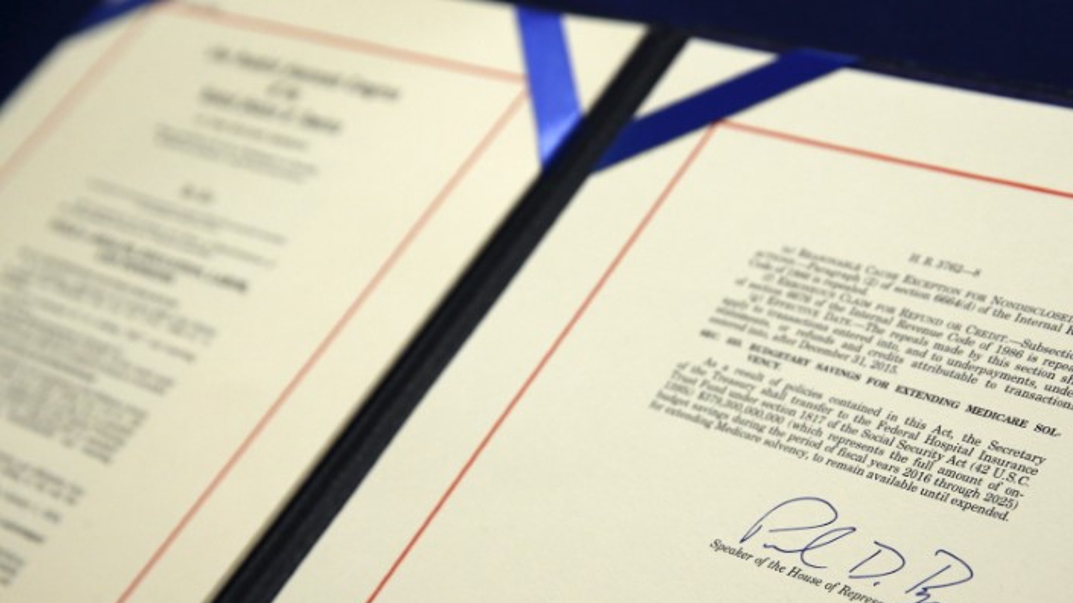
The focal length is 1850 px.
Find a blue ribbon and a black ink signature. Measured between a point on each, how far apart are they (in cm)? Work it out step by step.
Blue ribbon: at (722, 101), depth ~ 63.9 cm
Black ink signature: at (886, 555), depth ~ 51.6 cm
Gap across the image ~ 15.2 cm
Depth gap = 63.9 - 51.6 = 12.3 cm
Straight-line distance = sqrt(gap across the image**2 + depth gap**2) = sqrt(15.2**2 + 12.3**2) = 19.6 cm
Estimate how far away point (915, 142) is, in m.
0.60
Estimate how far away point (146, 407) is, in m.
0.66
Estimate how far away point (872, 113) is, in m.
0.61
